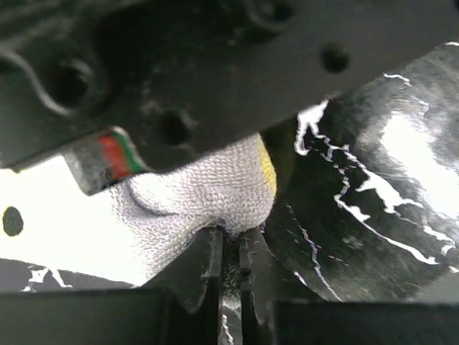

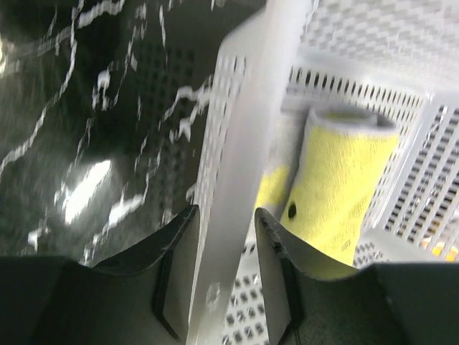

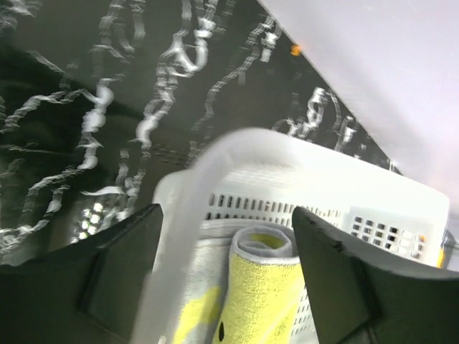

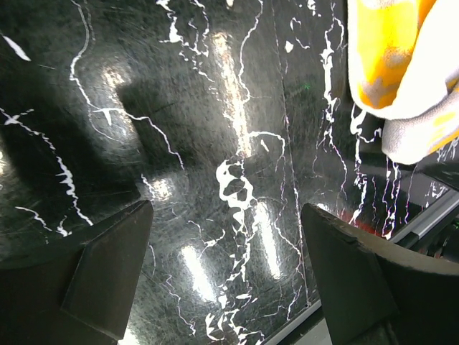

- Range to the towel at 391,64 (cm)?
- 22 centimeters
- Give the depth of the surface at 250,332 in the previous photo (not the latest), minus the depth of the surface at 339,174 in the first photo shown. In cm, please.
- 8 centimeters
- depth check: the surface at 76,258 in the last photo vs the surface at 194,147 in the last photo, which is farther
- the surface at 194,147 in the last photo
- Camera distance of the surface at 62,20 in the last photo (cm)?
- 12 centimeters
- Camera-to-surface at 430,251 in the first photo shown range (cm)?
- 14 centimeters
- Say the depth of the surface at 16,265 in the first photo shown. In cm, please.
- 19 centimeters
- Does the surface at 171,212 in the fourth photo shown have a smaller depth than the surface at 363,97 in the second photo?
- yes
